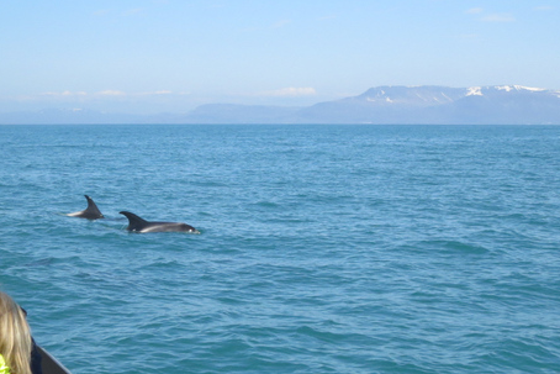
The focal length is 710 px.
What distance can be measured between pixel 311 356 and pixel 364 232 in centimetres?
1179

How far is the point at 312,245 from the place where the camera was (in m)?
19.2

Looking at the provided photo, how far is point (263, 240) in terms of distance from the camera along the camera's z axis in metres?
20.0

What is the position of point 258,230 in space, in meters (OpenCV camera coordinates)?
(-0.68, 1.34, 21.86)

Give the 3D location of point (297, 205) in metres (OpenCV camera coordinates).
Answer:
(0.70, 0.74, 28.16)

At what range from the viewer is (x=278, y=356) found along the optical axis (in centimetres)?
1016

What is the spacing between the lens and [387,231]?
21.9 metres

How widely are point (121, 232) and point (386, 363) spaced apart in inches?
491

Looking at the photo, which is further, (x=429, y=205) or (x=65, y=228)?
(x=429, y=205)

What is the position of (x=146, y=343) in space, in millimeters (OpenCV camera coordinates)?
(-1985, 2323, 10370)

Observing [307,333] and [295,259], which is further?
[295,259]

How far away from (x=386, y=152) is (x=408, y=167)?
2455 centimetres

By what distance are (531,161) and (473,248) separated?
44.1 meters

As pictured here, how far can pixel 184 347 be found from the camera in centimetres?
1035

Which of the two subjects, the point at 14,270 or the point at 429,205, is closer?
the point at 14,270

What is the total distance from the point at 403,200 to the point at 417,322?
1879cm

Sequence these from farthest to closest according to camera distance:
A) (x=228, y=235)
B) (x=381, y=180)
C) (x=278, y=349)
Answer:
(x=381, y=180) → (x=228, y=235) → (x=278, y=349)

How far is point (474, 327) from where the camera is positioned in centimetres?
1178

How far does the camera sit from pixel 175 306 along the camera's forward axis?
41.4 ft

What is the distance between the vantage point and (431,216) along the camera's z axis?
2541cm

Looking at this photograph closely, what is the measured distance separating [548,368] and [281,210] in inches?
670

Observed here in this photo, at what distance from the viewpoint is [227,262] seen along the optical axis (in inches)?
659

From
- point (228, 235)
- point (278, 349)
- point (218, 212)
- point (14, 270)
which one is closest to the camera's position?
point (278, 349)
